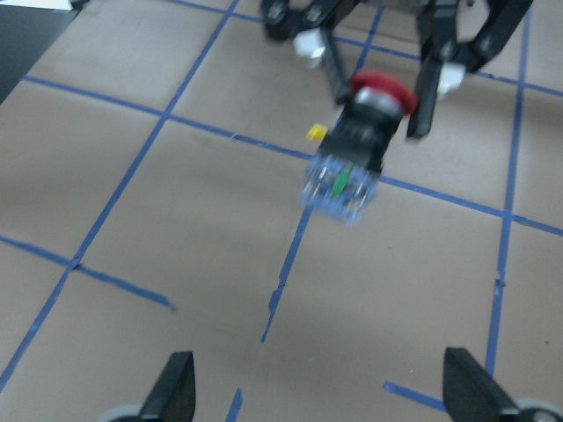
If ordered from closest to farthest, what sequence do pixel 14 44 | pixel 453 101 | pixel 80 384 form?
pixel 80 384 → pixel 453 101 → pixel 14 44

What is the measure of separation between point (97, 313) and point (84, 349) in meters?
0.039

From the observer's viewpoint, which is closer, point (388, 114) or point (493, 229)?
point (388, 114)

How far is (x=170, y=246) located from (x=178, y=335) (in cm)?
10.7

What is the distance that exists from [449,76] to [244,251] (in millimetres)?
308

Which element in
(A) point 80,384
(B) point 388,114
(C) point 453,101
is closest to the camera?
(B) point 388,114

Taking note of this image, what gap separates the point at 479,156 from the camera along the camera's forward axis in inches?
21.79

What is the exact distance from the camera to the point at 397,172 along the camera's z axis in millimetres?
542

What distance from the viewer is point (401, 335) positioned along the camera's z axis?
447 mm

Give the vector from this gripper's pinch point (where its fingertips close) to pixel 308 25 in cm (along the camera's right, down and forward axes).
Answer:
(0.3, -17.4, 9.4)

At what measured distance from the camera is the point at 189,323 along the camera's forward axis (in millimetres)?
452

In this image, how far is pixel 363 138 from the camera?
0.253 metres

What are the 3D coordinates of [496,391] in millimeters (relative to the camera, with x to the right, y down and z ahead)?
(59, 50, 113)

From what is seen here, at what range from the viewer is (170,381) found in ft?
0.406

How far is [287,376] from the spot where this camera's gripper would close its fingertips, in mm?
291

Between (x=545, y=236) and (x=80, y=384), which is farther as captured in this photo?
(x=545, y=236)

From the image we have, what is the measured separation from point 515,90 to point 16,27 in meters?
0.797

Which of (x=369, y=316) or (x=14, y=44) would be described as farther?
(x=14, y=44)

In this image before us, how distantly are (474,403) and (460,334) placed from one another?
0.363m

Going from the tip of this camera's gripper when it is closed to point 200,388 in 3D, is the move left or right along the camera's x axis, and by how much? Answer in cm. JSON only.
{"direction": "left", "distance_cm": 9.9}

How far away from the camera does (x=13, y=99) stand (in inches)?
23.49

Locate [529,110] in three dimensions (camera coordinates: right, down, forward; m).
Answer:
(0.356, -0.149, 0.591)

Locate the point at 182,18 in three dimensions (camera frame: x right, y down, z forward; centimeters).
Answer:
(-16.8, -32.2, 67.7)

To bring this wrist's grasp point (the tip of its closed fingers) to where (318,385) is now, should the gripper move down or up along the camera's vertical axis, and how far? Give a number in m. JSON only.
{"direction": "down", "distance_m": 0.122}

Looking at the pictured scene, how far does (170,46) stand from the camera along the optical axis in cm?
64.8

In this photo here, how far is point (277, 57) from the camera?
2.088 feet

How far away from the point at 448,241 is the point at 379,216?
8.7cm
